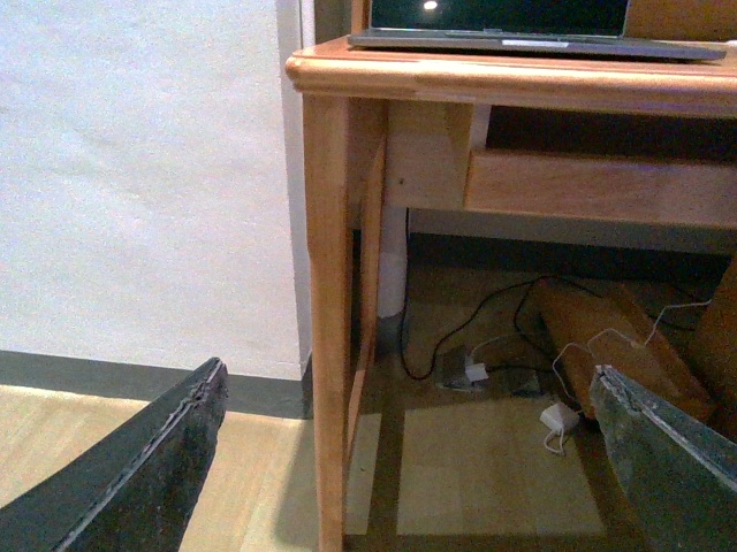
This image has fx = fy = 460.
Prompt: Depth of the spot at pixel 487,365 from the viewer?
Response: Around 110.4 cm

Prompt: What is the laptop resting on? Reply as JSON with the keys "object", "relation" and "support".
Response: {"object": "laptop", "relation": "on", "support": "wooden desk"}

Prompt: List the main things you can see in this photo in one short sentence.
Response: I can see a wooden desk, a laptop, black and white cables, white adapters, a brown box-like object, a white wall and a pale floor.

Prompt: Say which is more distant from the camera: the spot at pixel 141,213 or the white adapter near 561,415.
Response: The white adapter near 561,415

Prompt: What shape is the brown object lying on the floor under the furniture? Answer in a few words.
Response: Rectangular and box-like.

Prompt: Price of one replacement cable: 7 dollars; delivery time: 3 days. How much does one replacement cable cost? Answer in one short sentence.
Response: One replacement cable costs 7 dollars.

